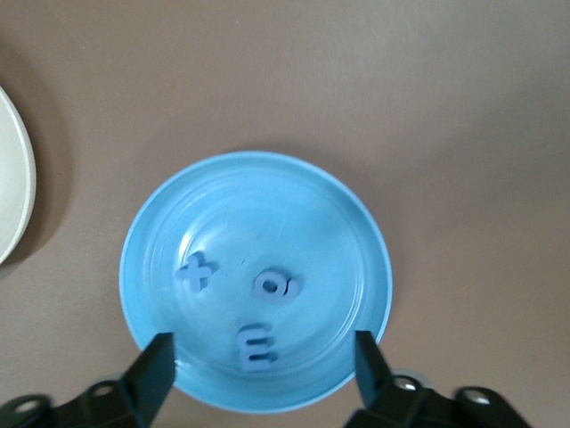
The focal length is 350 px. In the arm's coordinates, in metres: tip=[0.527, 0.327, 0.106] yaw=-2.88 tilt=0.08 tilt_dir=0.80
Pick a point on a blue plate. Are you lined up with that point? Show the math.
Blue plate: at (254, 258)
Where the gripper would land: (280, 272)
Gap right in the image ≈ -0.021 m
Gap up in the image ≈ 0.012 m
Image right, in the arm's axes = (cos(yaw), sin(yaw)) = (cos(-2.88), sin(-2.88)) = (-0.966, -0.259)
Image up, in the arm's axes = (-sin(yaw), cos(yaw)) = (0.259, -0.966)
Move = gap right · image right + gap up · image up = -0.021 · (-0.966, -0.259) + 0.012 · (0.259, -0.966) = (0.023, -0.006) m
New position = tip + move = (0.527, 0.327) + (0.023, -0.006) = (0.550, 0.321) m
Distance to move = √(0.023² + (-0.006)²) = 0.024 m
Lined up (within 0.02 m)? 0.024 ≥ 0.02, so no
